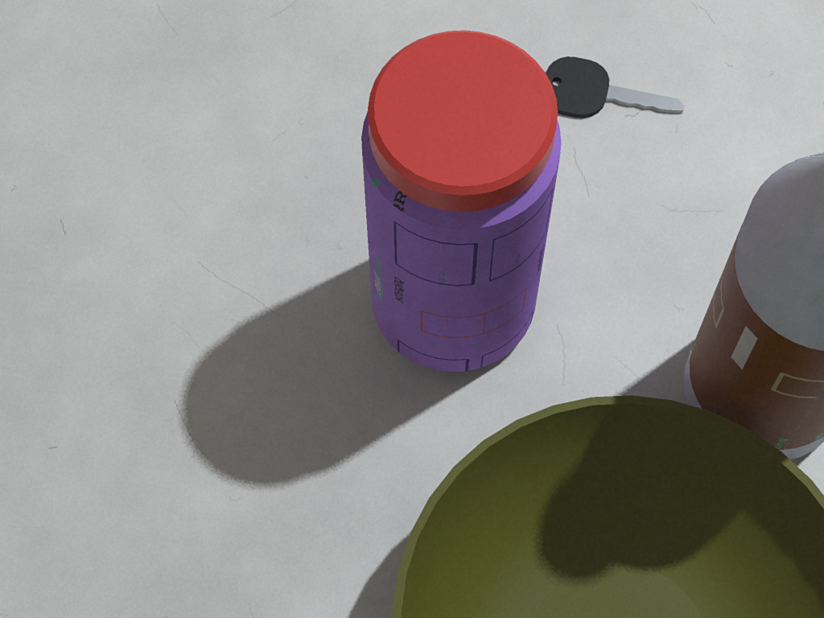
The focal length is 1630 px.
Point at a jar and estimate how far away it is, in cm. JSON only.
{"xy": [459, 196], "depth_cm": 49.0}
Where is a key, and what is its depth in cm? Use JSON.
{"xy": [595, 90], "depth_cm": 66.8}
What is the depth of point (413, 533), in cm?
54.7
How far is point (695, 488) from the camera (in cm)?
58.3
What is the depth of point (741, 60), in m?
0.68
